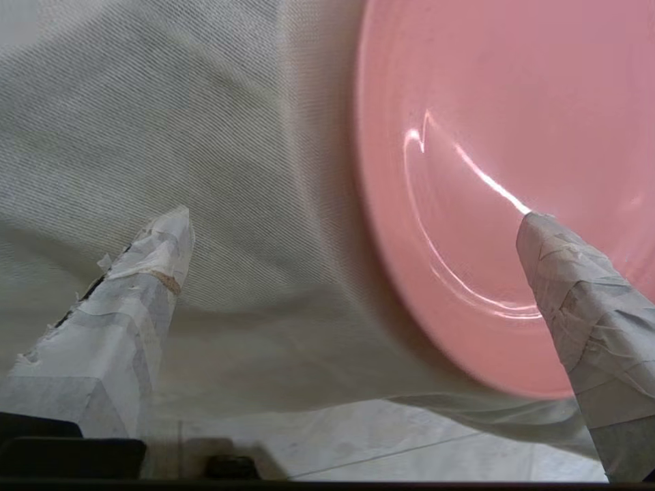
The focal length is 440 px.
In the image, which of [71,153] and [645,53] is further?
[645,53]

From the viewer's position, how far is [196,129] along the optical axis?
0.386ft

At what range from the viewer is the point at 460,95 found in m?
0.143

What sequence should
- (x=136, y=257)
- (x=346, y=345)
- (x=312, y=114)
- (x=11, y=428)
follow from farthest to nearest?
1. (x=346, y=345)
2. (x=312, y=114)
3. (x=136, y=257)
4. (x=11, y=428)

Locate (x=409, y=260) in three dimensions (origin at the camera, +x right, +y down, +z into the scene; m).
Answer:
(0.023, 0.004, 0.127)

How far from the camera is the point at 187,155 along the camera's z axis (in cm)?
12.0

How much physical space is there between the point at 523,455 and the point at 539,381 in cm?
89.2

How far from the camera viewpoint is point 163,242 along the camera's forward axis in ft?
0.342

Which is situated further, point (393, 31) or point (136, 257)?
point (393, 31)

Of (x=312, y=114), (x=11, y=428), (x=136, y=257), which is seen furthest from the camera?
(x=312, y=114)

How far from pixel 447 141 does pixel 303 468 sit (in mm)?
696

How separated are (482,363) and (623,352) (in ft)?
0.209

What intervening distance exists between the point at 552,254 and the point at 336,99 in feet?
0.222

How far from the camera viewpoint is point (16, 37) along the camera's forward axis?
97 millimetres

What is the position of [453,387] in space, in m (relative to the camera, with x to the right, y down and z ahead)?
(0.046, 0.051, 0.161)

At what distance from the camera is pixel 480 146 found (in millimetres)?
149

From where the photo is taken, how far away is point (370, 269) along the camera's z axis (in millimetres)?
133

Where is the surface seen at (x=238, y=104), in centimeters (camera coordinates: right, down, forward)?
(-2.4, -3.7, 11.7)

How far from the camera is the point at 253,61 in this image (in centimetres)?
11.5

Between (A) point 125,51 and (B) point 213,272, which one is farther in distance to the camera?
(B) point 213,272

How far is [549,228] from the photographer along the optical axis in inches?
4.39

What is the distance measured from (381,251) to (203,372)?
0.106m

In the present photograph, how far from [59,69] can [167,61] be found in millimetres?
25
